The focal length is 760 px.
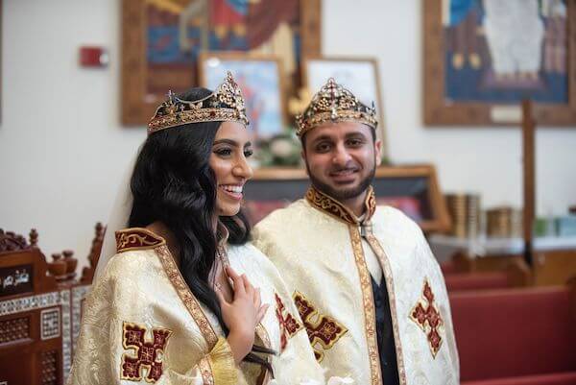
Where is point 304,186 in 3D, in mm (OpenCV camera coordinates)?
(125, -43, 5680)

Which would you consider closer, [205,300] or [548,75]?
[205,300]

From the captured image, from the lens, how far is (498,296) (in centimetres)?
393

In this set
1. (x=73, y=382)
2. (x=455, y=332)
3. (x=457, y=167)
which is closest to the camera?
(x=73, y=382)

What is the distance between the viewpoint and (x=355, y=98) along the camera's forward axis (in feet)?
9.00

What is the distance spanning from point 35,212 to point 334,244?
10.6 ft

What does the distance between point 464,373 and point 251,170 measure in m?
2.20

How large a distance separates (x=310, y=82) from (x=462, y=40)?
5.26 ft

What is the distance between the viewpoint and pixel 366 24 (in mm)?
6422

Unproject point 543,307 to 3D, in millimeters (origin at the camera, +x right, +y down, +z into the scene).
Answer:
(1334, 601, 3988)

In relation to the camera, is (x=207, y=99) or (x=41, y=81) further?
(x=41, y=81)

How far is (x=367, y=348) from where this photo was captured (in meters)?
2.54

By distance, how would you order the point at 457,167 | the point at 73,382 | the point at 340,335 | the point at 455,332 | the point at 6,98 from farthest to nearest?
the point at 457,167, the point at 6,98, the point at 455,332, the point at 340,335, the point at 73,382

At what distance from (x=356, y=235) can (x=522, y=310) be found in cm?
162

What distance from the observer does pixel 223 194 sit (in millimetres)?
2070

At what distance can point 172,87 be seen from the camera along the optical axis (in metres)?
5.79

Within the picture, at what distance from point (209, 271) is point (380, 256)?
0.80 m

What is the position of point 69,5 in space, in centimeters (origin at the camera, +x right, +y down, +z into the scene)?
(-157, -134, 548)

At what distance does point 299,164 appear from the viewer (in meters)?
5.80

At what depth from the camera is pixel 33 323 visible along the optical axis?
2.63m

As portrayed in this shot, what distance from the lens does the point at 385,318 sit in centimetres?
263

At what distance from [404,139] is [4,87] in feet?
10.6
